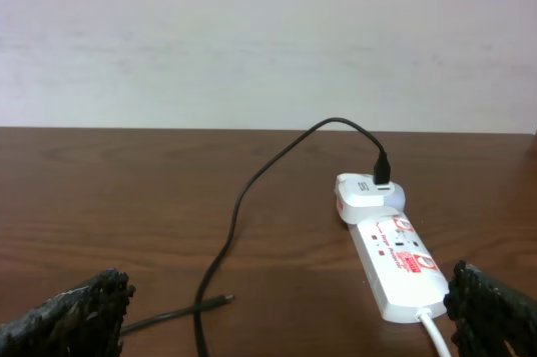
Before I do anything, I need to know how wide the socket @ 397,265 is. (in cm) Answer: 6.3
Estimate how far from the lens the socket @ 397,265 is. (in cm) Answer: 29.6
